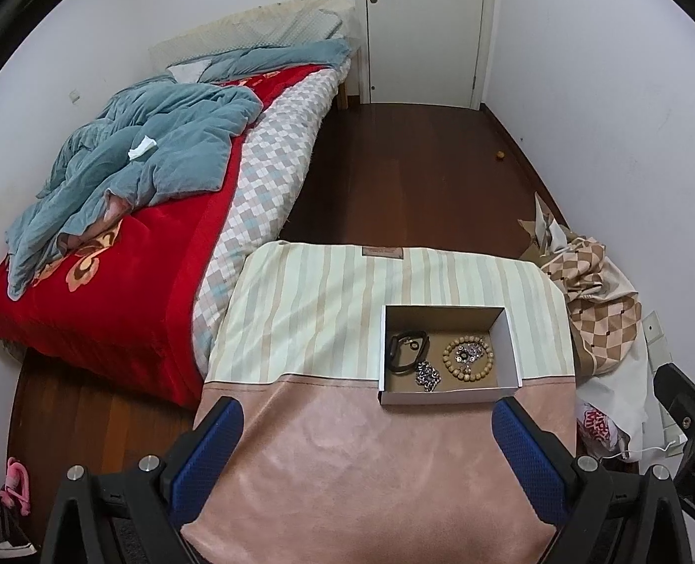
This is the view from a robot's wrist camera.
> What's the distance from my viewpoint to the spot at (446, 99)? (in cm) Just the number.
196.6
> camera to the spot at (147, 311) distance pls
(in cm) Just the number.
44.8
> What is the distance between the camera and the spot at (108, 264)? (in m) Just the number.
0.528
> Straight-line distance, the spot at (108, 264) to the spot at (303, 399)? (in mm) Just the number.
536
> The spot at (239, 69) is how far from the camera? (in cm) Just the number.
141.1
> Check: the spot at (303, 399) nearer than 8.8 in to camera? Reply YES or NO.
NO
